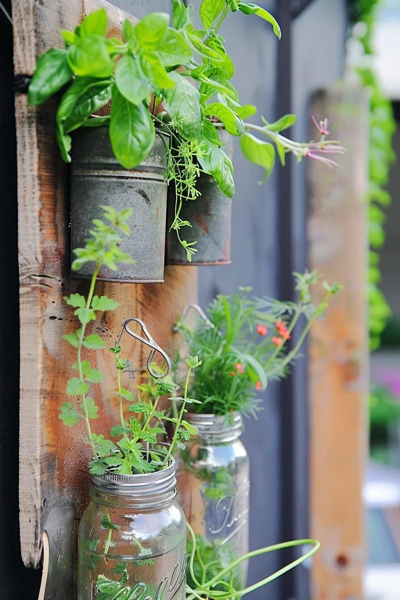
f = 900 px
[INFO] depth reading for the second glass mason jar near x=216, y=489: 93.9 cm.
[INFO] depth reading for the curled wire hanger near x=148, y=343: 77.0 cm.
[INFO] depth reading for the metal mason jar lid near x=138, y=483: 74.3 cm.
